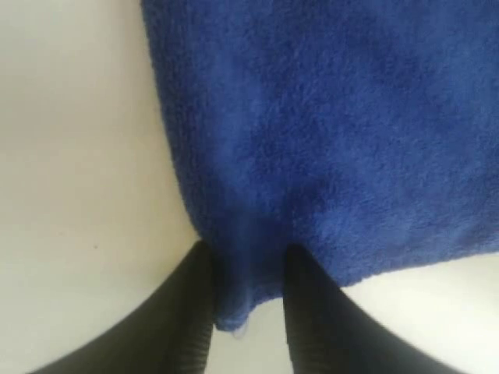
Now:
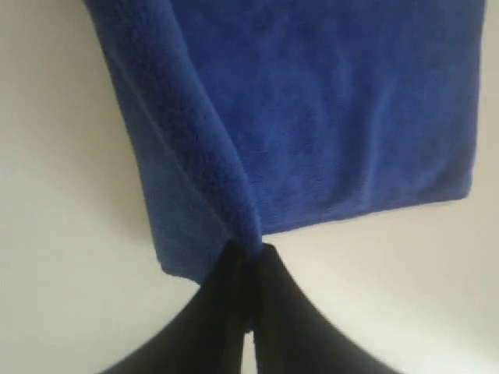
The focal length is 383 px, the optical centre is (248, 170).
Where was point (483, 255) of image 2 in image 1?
out of view
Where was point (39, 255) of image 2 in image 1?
[19, 194]
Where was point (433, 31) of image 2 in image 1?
out of view
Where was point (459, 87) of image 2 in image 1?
out of view
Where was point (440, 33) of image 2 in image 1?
out of view
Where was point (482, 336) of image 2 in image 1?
out of view
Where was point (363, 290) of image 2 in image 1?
out of view
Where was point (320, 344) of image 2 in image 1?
on the gripper
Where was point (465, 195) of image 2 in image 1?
out of view
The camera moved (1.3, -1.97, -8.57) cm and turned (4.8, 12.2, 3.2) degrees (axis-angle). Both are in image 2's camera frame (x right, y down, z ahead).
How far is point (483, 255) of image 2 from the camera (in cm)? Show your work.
Match in image 1: out of view, so can't triangulate
Depth by eye ≈ 33.2 cm
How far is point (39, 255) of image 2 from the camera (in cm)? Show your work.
Match in image 1: (19, 194)
Lens distortion: small
With the camera's turn undone = (19, 194) rotated by (-4.8, -12.2, -3.2) degrees = (-111, 251)
Disparity in x = -111 - 39 = -150 px
Pixels from centre = -111 - 248 = -359 px
Depth = (focal length × move right - pixels from centre × move ahead) / disparity = (383 × 1.3 - (-359) × (-8.57)) / (-150) = (497.9 - 3076.63) / (-150) = -2578.73 / (-150) = 17.2 cm
